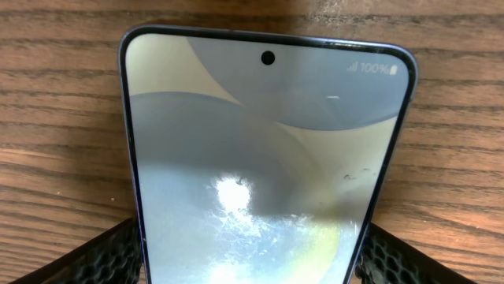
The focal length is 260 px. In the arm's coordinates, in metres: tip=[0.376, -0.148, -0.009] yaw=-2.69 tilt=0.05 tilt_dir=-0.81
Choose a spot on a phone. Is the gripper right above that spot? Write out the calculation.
Phone: pixel (264, 113)
Spot straight below the gripper: (250, 233)
Offset right in the picture ~ 0.004 m
Offset up in the picture ~ 0.048 m
Picture right, in the arm's axes = (cos(yaw), sin(yaw)) = (cos(-2.69), sin(-2.69)) = (-0.900, -0.436)
Picture up, in the arm's axes = (-sin(yaw), cos(yaw)) = (0.436, -0.900)
Move = offset right * picture right + offset up * picture up = 0.004 * (-0.900, -0.436) + 0.048 * (0.436, -0.900) = (0.017, -0.045) m
Goal = tip + move = (0.376, -0.148) + (0.017, -0.045) = (0.393, -0.193) m
Length of the move = sqrt(0.017**2 + (-0.045)**2) = 0.048 m
Lined up (within 0.02 m)? 0.048 >= 0.02, so no
